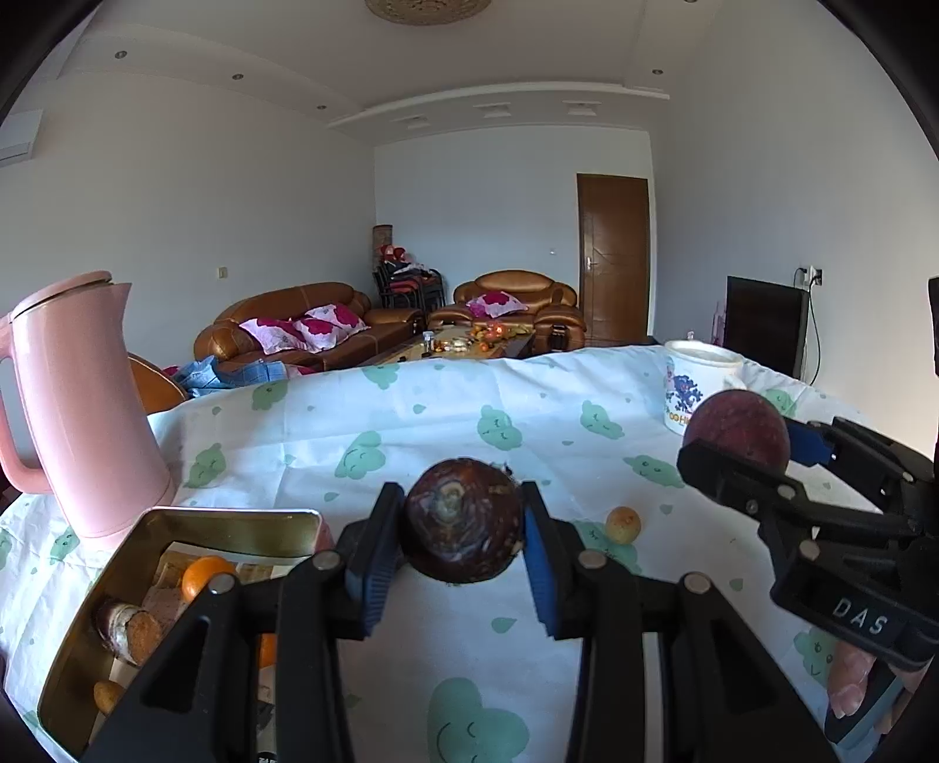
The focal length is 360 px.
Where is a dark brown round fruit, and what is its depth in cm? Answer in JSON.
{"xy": [461, 520], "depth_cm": 9.8}
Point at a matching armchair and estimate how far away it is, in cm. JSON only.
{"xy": [556, 318], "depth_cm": 325.3}
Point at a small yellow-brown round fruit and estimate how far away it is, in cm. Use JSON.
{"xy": [624, 526], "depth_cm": 21.1}
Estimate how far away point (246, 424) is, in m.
0.340
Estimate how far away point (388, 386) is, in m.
0.391
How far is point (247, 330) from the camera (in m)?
2.166
